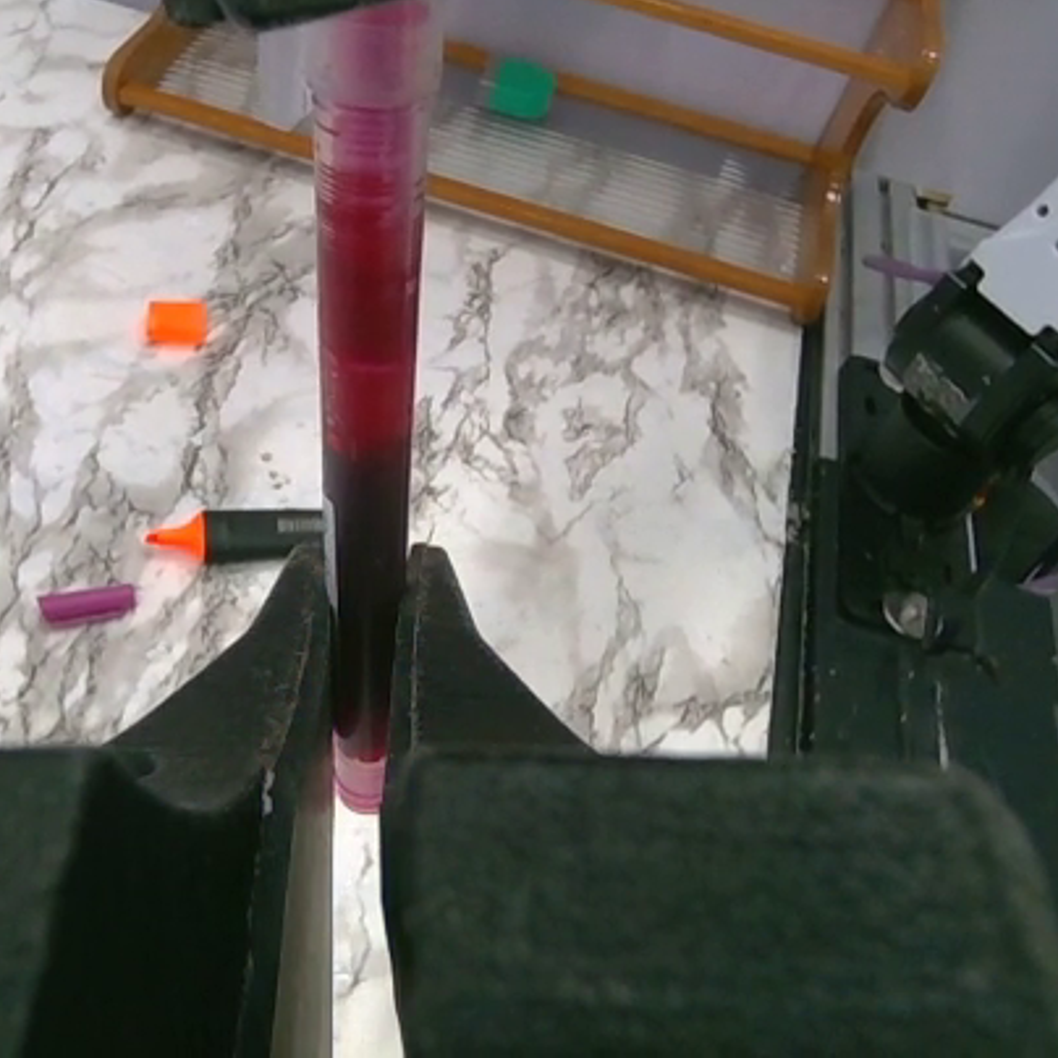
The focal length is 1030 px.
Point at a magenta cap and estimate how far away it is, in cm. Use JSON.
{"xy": [106, 601], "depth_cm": 45.8}
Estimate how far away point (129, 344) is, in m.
0.572
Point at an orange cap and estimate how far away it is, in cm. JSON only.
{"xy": [174, 323], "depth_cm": 57.1}
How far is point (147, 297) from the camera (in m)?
0.597
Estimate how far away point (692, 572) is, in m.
0.528
